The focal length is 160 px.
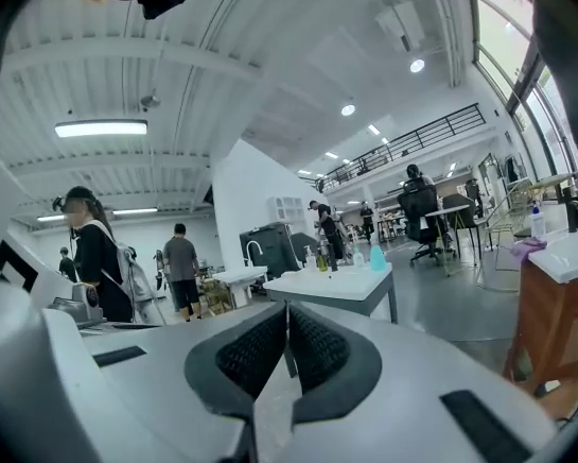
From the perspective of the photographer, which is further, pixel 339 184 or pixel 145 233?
pixel 339 184

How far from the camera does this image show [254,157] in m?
3.754

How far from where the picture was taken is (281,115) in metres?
5.417

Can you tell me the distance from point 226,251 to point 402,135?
6.675 metres

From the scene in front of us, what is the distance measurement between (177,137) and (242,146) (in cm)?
190.7

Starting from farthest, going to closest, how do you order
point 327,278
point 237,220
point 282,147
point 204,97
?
1. point 282,147
2. point 237,220
3. point 204,97
4. point 327,278

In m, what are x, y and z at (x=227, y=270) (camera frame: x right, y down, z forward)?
(-0.909, 0.577, 2.262)

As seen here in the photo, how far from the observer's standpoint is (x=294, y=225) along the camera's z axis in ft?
13.293

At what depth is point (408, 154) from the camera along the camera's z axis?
433.9cm

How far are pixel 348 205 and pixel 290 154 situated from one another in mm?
4054

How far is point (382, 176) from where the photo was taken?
16.990 ft

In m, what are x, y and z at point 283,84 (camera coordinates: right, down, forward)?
(-0.182, -4.766, 4.063)

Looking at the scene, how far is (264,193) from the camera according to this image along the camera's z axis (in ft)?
12.212

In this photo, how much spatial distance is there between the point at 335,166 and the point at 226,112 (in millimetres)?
6807

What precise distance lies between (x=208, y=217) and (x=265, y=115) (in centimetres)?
437.3

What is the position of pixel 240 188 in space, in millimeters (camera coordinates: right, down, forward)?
(-1044, -914, 3268)

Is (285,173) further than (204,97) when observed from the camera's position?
Yes

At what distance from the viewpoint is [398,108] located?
428.7 cm

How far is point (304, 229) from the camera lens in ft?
14.131

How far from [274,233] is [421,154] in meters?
5.484

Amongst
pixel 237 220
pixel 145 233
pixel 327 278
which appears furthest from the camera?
pixel 145 233

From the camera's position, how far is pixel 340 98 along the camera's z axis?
475.8cm

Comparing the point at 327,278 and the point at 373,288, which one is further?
the point at 327,278
